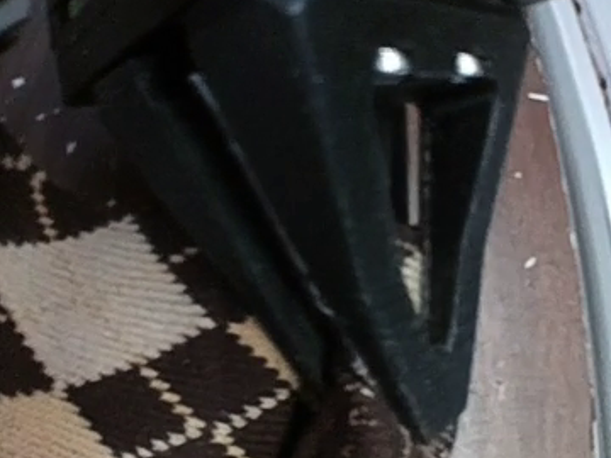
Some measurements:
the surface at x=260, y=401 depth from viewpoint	10 cm.
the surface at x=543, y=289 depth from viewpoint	13 cm.
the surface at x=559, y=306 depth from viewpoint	13 cm.
